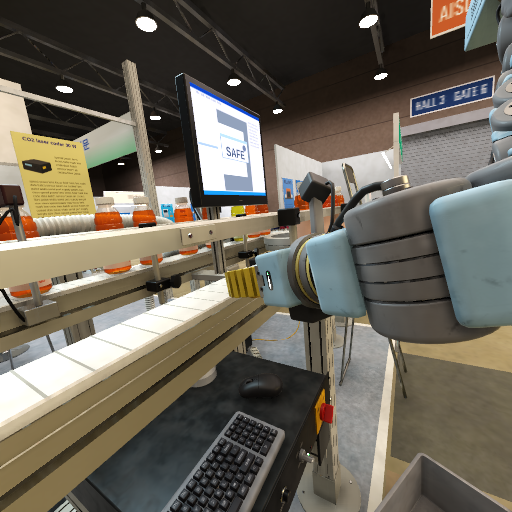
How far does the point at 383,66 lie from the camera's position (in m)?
10.886

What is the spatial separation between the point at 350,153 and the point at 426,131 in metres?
3.257

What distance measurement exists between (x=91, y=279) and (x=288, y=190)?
297.05 inches

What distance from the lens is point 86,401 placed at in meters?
0.206

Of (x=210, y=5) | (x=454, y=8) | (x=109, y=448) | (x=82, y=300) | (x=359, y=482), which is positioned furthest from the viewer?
(x=210, y=5)

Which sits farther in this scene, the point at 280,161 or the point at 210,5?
the point at 210,5

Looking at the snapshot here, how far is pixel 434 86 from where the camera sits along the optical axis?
10.619 metres

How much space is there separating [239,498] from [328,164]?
11.517 meters

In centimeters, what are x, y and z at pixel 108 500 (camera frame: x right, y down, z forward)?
(-24.4, 40.5, 40.8)

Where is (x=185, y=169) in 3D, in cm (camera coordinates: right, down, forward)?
(-539.8, -662.3, 1886.7)

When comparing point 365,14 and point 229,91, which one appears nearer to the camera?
point 365,14

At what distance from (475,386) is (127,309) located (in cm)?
363.9

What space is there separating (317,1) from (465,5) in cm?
582.5

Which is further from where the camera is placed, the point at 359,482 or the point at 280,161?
the point at 280,161

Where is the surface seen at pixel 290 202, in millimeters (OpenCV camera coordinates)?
(1099, -1704, 7848)

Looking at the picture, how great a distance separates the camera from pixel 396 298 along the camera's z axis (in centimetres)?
13.3

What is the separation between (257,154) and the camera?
35.54 inches

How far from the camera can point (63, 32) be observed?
862.9cm

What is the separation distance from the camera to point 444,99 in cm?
1051.4

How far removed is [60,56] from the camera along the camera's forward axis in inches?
385.39

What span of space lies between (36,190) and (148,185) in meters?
2.738

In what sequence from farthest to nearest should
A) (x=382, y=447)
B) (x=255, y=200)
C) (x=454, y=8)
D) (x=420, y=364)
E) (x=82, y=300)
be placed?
(x=454, y=8) → (x=420, y=364) → (x=382, y=447) → (x=255, y=200) → (x=82, y=300)

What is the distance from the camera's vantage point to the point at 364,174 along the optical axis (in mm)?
9954
